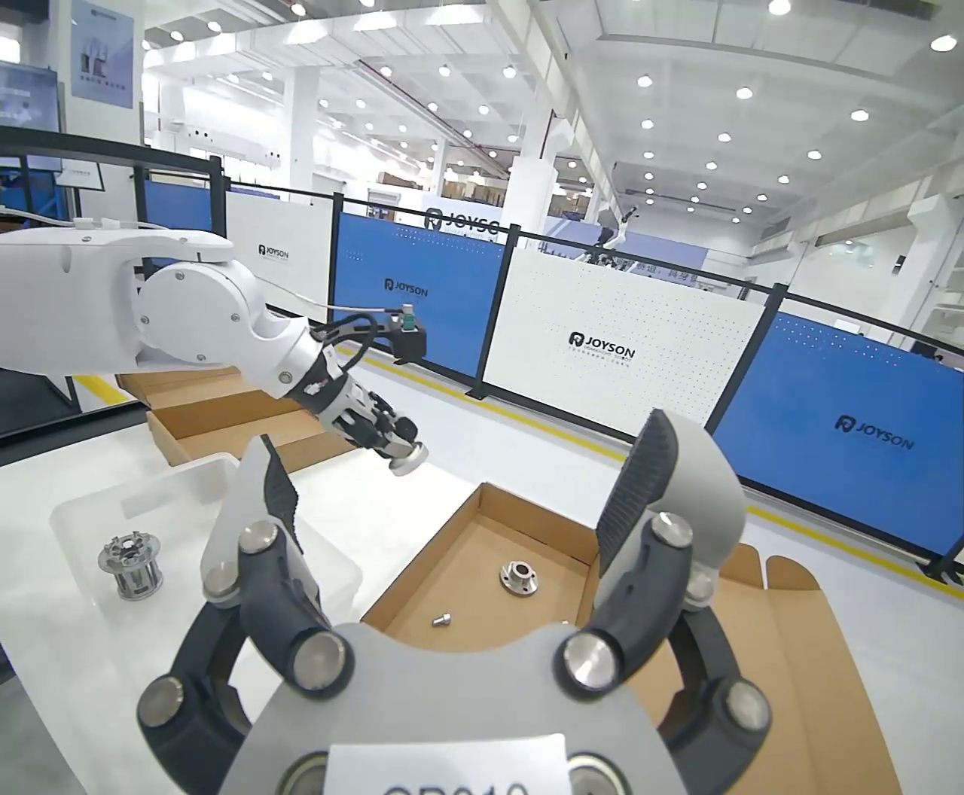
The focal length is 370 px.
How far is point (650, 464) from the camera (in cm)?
9.0
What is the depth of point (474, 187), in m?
5.376
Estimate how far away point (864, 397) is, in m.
1.133
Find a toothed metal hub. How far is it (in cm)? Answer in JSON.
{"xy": [133, 574], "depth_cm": 36.1}
